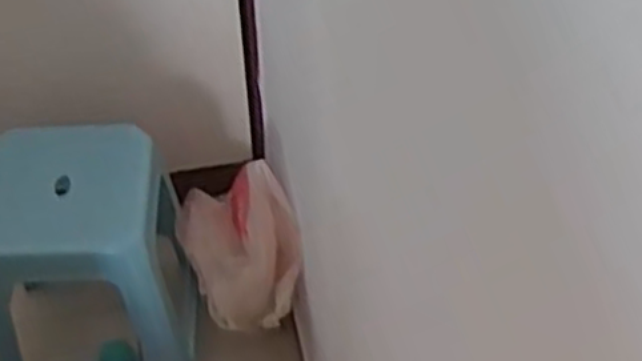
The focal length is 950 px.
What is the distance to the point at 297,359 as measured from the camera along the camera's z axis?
1711mm

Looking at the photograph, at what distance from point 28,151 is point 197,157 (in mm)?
1023

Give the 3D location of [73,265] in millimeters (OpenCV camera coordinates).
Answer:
(-374, 129, 1432)

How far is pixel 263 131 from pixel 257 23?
327 millimetres

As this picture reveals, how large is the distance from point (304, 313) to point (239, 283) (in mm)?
171

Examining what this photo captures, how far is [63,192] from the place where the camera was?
5.237 ft

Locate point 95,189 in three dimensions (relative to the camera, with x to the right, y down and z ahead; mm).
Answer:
(-375, 16, 1576)

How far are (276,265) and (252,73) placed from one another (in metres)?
0.621

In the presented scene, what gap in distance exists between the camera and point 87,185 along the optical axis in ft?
5.170

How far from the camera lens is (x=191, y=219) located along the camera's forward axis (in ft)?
6.116

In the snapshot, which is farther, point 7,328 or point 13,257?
point 7,328

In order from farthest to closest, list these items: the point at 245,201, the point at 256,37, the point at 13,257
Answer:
the point at 256,37
the point at 245,201
the point at 13,257

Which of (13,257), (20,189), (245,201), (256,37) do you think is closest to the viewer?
(13,257)

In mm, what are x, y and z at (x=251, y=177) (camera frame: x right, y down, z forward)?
(-130, -5, 1763)

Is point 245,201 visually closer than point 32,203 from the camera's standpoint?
No

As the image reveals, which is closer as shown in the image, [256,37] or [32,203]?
[32,203]

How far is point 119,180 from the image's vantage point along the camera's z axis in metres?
1.562

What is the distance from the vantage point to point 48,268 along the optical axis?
144.2 centimetres

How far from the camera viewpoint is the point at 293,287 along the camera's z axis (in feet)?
5.540

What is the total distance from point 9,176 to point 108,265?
1.004ft

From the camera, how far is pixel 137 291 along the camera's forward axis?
4.849ft

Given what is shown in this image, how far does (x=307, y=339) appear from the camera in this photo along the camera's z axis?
5.640 feet

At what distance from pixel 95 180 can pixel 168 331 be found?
32.8cm
